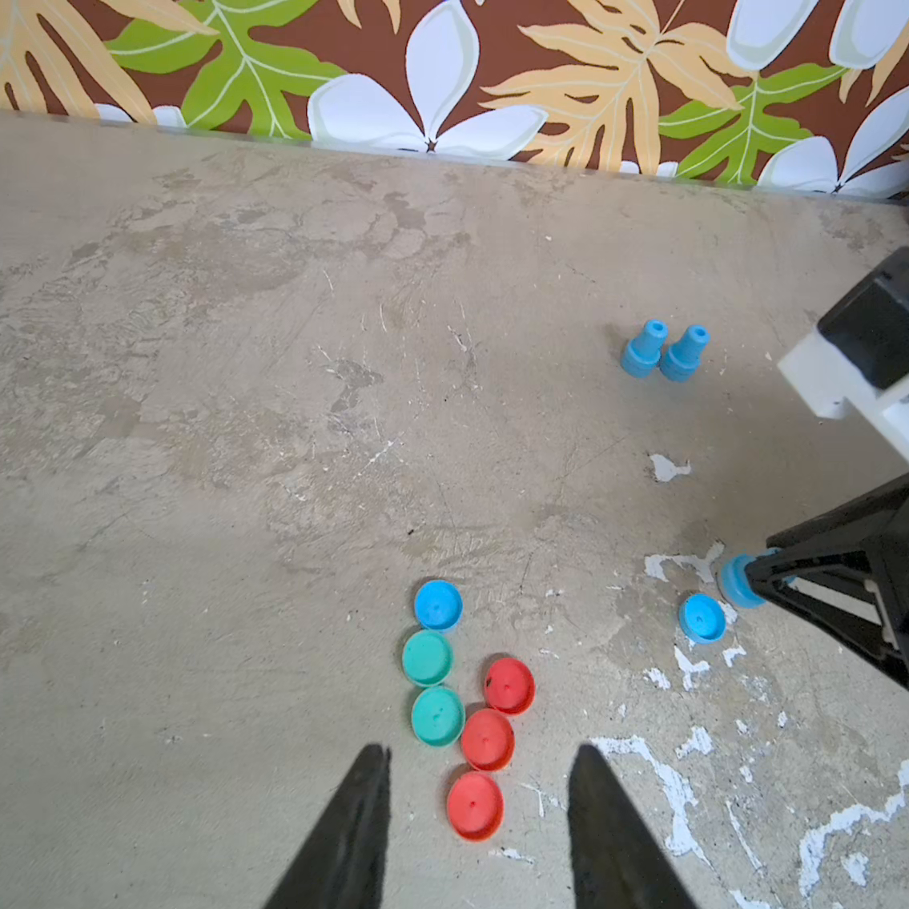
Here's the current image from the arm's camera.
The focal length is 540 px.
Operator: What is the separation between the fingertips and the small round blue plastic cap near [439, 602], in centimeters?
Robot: 20.1
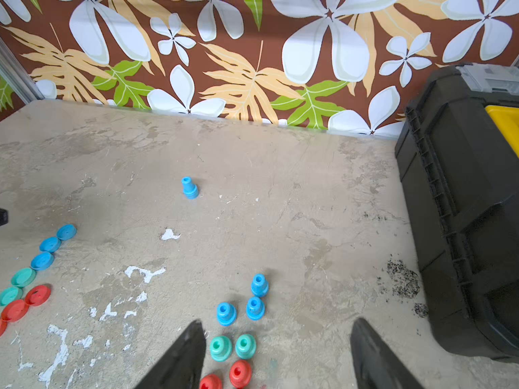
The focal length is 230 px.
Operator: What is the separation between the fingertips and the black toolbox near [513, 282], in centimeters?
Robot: 23.0
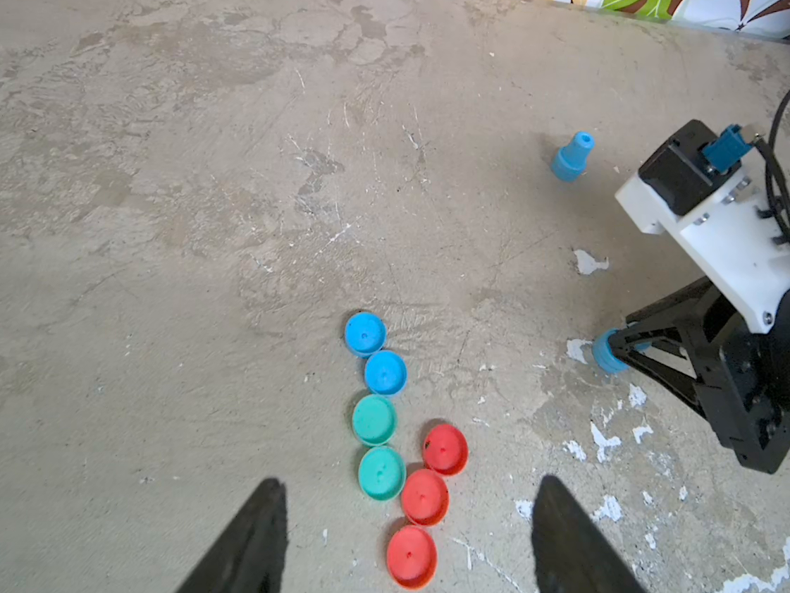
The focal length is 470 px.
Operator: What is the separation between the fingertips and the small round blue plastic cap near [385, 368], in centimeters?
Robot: 20.0
